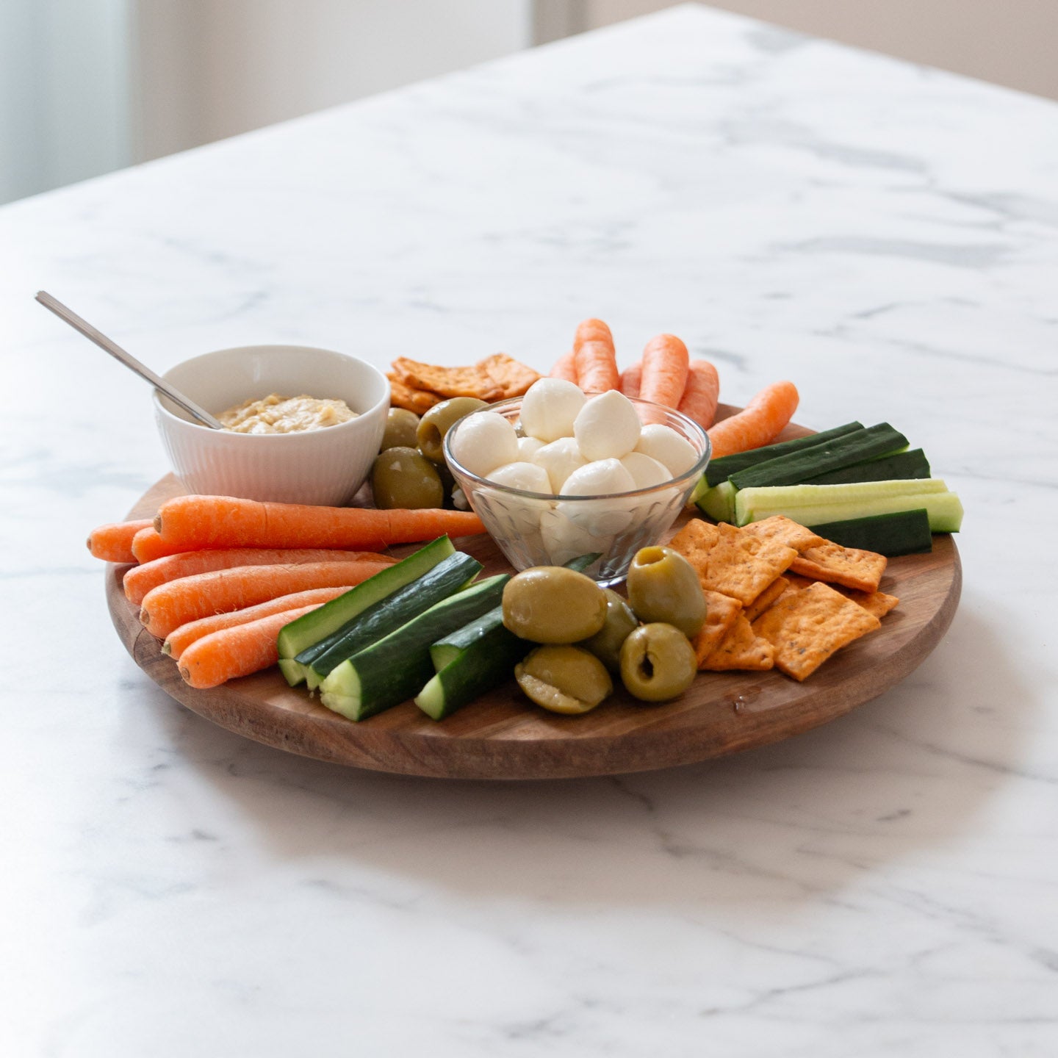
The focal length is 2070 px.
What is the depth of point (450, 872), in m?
0.692
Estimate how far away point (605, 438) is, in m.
0.781
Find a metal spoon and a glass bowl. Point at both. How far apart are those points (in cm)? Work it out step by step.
Metal spoon: pixel (126, 360), depth ≈ 83.5 cm
Glass bowl: pixel (580, 514), depth ≈ 76.6 cm
Difference in the image plane ≈ 19.2 cm
Depth difference = 83.5 - 76.6 = 6.9 cm
Total distance = √(difference in the image plane² + depth difference²) = √(19.2² + 6.9²) = 20.4 cm
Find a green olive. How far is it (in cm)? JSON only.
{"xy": [553, 605], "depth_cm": 71.2}
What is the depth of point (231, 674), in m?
0.728
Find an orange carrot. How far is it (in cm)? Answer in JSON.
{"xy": [300, 524], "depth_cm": 81.3}
